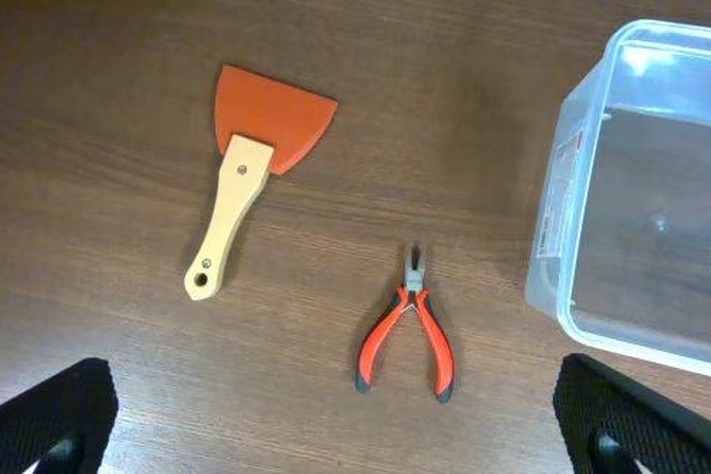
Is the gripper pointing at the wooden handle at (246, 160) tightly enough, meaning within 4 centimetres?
no

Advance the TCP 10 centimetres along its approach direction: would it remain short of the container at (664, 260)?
yes

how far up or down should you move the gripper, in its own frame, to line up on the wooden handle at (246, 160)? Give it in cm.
down by 4.7 centimetres

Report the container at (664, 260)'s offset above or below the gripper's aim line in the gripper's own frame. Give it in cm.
down by 10.7 centimetres

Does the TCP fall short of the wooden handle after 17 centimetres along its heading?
yes

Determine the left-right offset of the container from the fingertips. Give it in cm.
right by 24.1 centimetres

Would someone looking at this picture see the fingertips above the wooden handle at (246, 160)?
no

